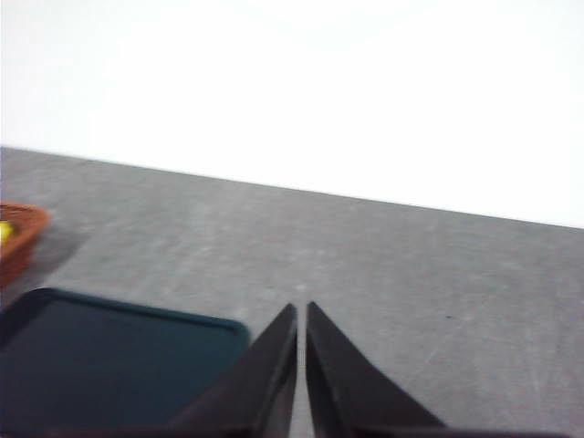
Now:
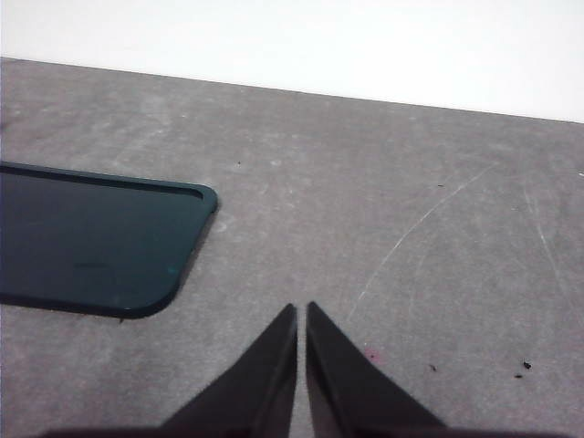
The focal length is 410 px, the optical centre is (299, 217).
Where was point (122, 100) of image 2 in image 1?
[174, 211]
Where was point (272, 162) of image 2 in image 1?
[298, 287]
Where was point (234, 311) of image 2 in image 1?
out of view
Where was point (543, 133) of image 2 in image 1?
[555, 246]
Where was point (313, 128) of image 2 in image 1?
[337, 241]
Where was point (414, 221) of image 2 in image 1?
[420, 362]
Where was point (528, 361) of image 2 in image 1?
out of view
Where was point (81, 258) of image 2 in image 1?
[141, 404]
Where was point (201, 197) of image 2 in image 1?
[234, 333]
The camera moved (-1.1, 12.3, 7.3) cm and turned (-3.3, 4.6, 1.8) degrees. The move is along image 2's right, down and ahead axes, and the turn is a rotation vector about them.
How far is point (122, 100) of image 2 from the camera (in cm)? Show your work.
Same point in image 1: (174, 211)
Lens distortion: small
Corrected for the turn = (174, 211) rotated by (3.3, -4.6, -1.8) degrees = (136, 191)
Shift in y = 191 - 100 = 91 px
Pixels from centre = 191 - 217 = -26 px
Depth = (focal length × move down - pixels from centre × move ahead) / shift = (410 × 12.3 - (-26) × 7.3) / 91 = (5043 - (-189.8)) / 91 = 5232.8 / 91 = 57.5 cm
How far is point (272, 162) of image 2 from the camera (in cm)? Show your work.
Same point in image 1: (298, 287)
Lens distortion: small
Corrected for the turn = (298, 287) rotated by (3.3, -4.6, -1.8) degrees = (267, 264)
Shift in y = 264 - 162 = 102 px
Pixels from centre = 264 - 217 = 47 px
Depth = (focal length × move down - pixels from centre × move ahead) / shift = (410 × 12.3 - 47 × 7.3) / 102 = (5043 - 343.1) / 102 = 4699.9 / 102 = 46.1 cm
